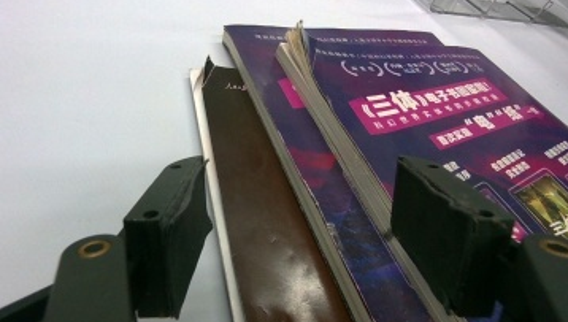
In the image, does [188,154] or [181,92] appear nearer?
[188,154]

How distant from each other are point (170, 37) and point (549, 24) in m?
0.47

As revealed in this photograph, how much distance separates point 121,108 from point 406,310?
152 mm

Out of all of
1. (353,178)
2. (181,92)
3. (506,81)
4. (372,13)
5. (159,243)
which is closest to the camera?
(159,243)

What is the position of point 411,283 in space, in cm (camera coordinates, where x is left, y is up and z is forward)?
(-4.8, -4.6, 13.0)

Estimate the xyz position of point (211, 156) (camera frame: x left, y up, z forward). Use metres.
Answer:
(0.033, 0.002, 0.155)

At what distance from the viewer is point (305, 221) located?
14.5 centimetres

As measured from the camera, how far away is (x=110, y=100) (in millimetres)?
166

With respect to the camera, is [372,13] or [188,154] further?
[372,13]

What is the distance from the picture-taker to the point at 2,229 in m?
0.12

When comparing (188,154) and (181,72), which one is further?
(181,72)

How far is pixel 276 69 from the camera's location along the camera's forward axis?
0.20 metres

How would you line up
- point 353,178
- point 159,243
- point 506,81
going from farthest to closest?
point 506,81, point 353,178, point 159,243

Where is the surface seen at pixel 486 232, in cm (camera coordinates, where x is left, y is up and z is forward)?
(-4.0, -1.4, 6.9)

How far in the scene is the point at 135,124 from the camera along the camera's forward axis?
0.528 ft

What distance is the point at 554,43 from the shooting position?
0.40m

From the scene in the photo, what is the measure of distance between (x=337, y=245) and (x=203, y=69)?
116 millimetres

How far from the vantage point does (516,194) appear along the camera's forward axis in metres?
0.17

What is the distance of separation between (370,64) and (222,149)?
0.12m

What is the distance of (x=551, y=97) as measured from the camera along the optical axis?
30.2 centimetres

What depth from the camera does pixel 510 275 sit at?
6.7 cm

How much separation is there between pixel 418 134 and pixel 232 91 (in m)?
0.10
